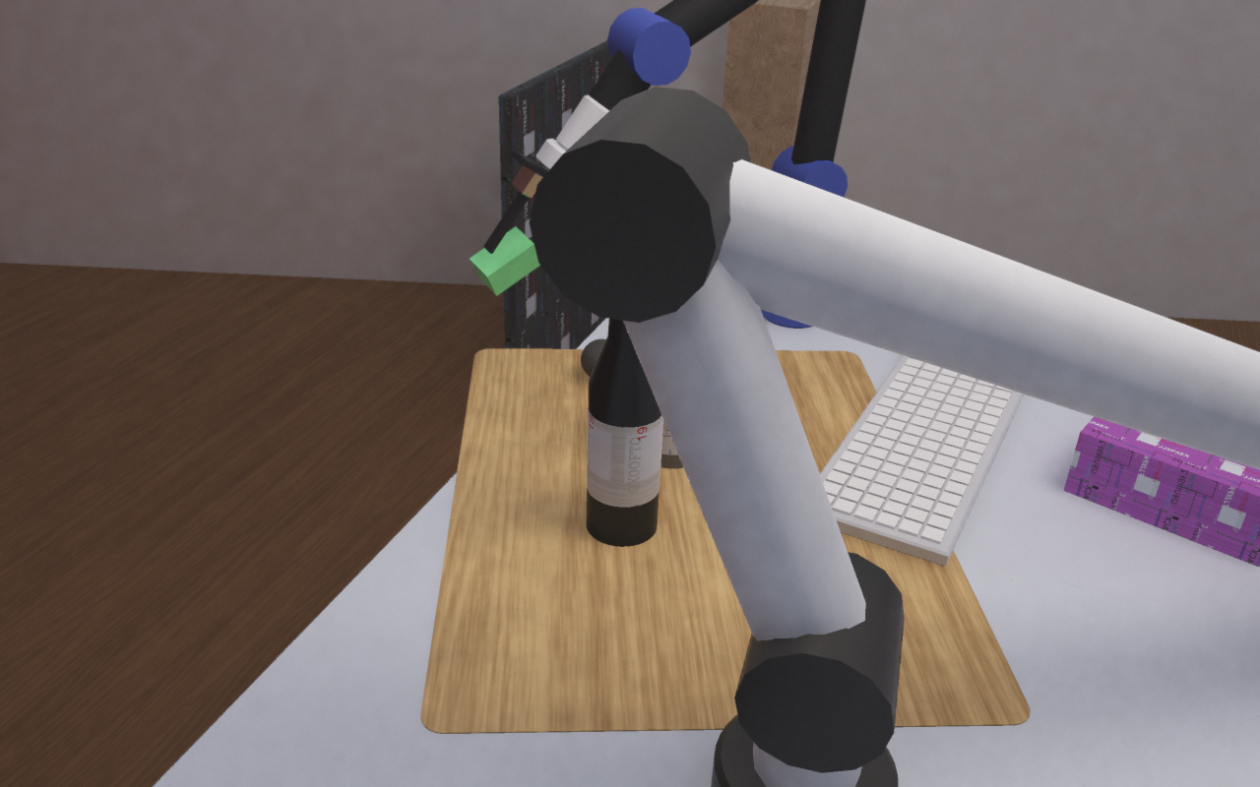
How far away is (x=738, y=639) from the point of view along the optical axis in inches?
31.95

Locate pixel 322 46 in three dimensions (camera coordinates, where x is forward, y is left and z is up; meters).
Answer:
(3.209, 0.896, 1.010)

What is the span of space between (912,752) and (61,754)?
1.672m

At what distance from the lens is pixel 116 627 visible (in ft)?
7.044

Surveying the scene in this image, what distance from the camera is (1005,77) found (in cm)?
317.8

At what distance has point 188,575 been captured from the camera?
2.285 meters

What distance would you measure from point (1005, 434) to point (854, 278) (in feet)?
1.971

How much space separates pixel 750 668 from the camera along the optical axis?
0.589 metres

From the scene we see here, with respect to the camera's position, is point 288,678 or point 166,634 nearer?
point 288,678

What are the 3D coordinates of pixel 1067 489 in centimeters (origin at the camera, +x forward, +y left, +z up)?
(99.2, -39.4, -8.6)

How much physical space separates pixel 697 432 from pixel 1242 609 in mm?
570

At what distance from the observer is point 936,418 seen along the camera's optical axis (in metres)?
1.063

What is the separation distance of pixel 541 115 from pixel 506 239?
155.0 centimetres

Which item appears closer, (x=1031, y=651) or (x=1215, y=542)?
(x=1031, y=651)

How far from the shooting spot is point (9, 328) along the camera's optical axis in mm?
3205

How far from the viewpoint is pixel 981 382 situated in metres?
1.129

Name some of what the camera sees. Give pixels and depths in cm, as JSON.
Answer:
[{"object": "bottle", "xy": [622, 446], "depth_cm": 85.3}, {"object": "keyboard", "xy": [918, 458], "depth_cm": 100.2}]

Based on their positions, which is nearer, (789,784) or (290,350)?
(789,784)
